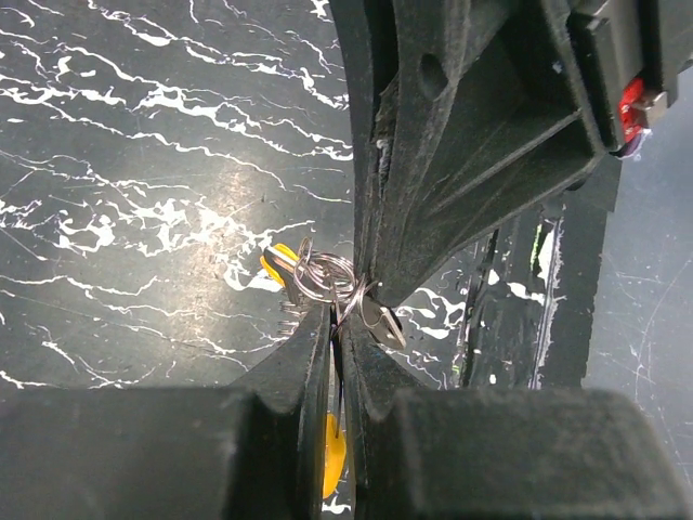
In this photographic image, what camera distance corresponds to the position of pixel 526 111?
0.114m

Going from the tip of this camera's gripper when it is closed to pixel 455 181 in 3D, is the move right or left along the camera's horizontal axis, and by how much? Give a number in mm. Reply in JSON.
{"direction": "right", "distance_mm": 35}

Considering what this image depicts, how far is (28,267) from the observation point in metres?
0.321

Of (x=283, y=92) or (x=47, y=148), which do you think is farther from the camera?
(x=283, y=92)

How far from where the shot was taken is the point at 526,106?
11.4 cm

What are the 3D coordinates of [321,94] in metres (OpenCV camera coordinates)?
(-0.016, -0.158, 0.398)

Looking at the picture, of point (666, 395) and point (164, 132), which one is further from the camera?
point (666, 395)

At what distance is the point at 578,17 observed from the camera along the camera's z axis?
85mm

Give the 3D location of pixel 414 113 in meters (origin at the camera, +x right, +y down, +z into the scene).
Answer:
(0.017, -0.035, 0.098)

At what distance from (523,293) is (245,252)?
0.871ft

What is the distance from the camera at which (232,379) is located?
1.109 ft

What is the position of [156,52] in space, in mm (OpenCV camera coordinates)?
(-161, -186, 371)

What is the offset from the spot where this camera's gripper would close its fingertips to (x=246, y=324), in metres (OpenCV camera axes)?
(-0.074, 0.031, 0.199)

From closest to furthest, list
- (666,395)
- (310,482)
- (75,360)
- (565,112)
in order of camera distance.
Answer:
(310,482)
(565,112)
(75,360)
(666,395)

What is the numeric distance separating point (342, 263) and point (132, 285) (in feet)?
0.784

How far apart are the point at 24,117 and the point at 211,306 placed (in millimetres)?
214

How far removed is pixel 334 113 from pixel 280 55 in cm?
7.3

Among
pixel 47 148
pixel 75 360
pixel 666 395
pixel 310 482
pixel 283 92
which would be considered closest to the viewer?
pixel 310 482

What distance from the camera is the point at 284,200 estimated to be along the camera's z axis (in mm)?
373

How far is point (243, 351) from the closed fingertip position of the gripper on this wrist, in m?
0.215

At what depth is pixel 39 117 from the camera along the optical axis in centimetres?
34.1

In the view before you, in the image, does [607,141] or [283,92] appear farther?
[283,92]

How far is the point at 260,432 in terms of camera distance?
0.126 feet

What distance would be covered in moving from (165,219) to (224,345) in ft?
0.375

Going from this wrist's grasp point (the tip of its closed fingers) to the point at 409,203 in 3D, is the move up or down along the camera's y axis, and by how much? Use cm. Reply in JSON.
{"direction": "up", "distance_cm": 3.5}

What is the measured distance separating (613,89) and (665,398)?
0.457 m

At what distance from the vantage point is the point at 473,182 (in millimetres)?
118
